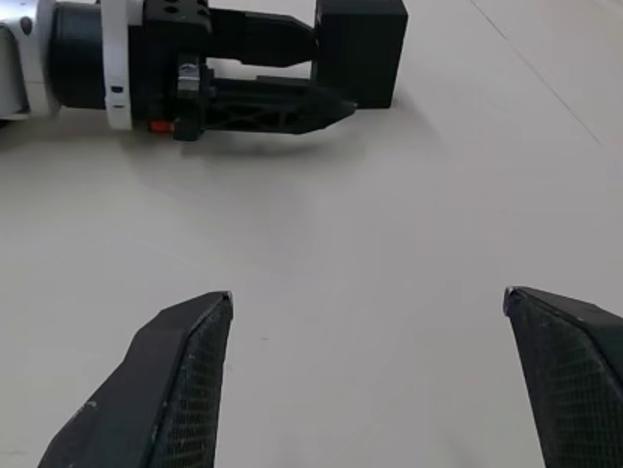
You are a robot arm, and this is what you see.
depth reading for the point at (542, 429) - 0.09 meters
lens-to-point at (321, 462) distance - 0.19 meters
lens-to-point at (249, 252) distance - 0.25 meters
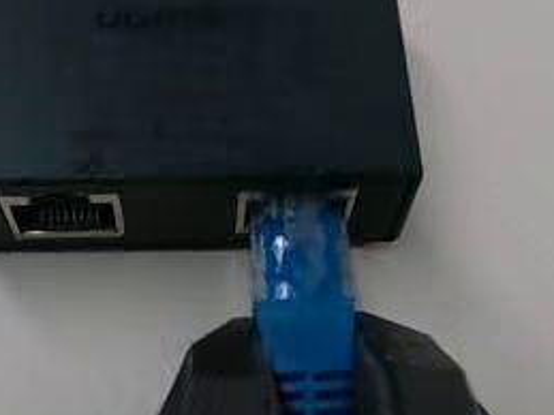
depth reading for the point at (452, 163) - 0.12 meters
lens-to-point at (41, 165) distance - 0.09 meters
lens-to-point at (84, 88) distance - 0.10 meters
